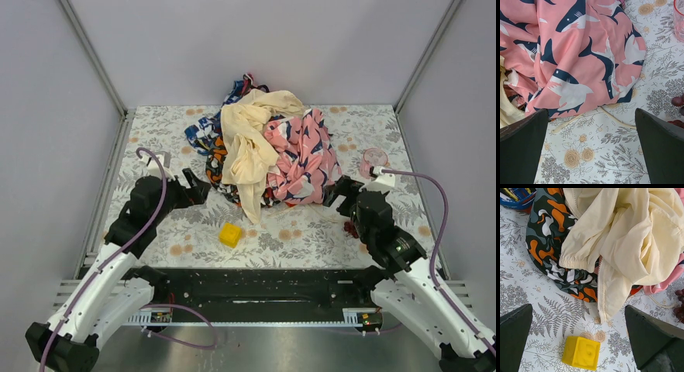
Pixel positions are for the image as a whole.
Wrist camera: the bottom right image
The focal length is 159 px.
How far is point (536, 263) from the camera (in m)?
0.327
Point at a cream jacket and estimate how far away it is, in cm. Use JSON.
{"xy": [631, 240], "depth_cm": 21.8}
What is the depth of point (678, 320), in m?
0.534
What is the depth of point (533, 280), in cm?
34.4
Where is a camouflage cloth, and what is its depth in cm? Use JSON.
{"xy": [550, 232], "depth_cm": 30.6}
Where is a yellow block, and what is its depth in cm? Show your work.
Position in the image: (580, 351)
Opposite edges: (563, 349), (598, 356)
Size in the image = √((598 - 563)² + (356 - 349)²) = 36 px
Real size ≈ 7.2 cm
Distance from the camera = focal length × real size / size in the image = 159 × 7.2 / 36 = 31.8 cm
